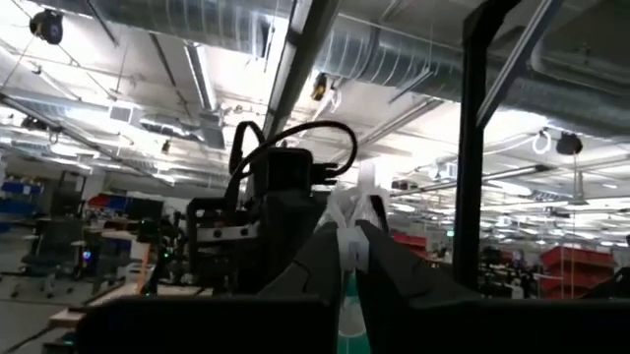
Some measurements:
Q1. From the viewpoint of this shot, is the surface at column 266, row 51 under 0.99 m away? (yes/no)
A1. no

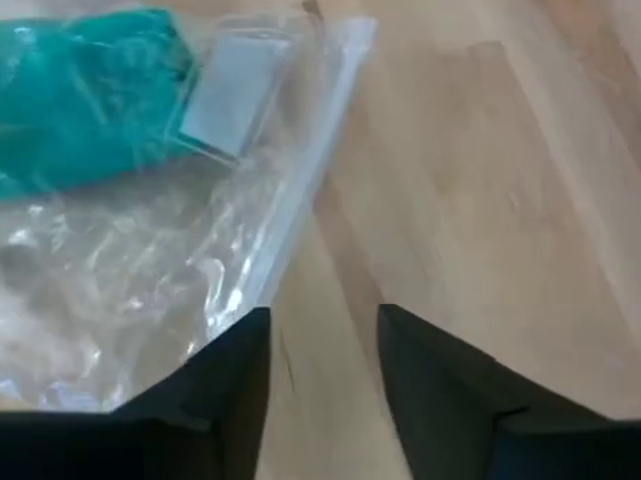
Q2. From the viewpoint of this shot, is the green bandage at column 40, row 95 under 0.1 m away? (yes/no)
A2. no

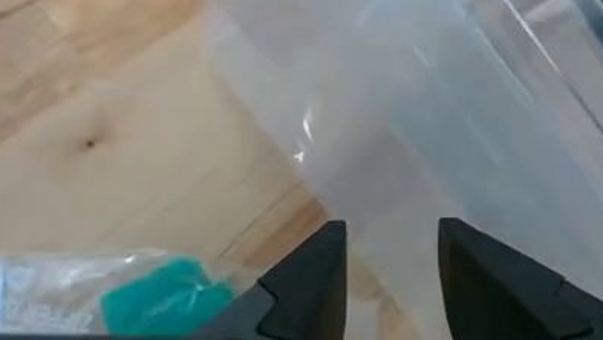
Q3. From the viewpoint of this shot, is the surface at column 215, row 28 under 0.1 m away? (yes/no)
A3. no

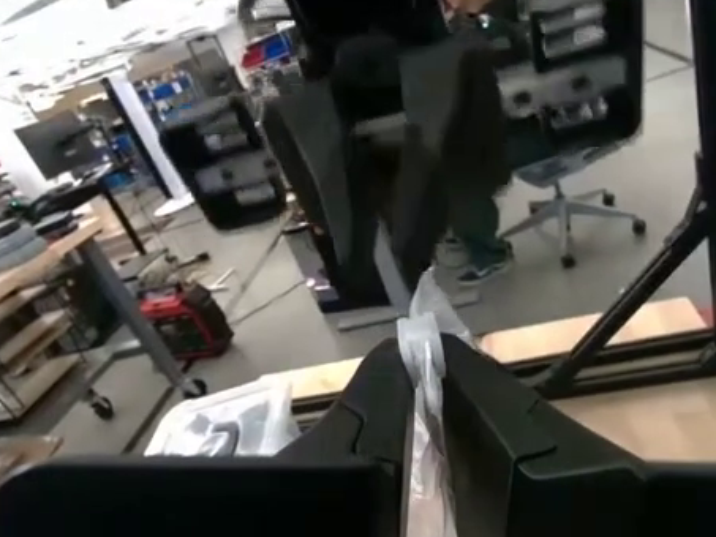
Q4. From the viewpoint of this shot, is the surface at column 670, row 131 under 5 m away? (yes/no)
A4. yes

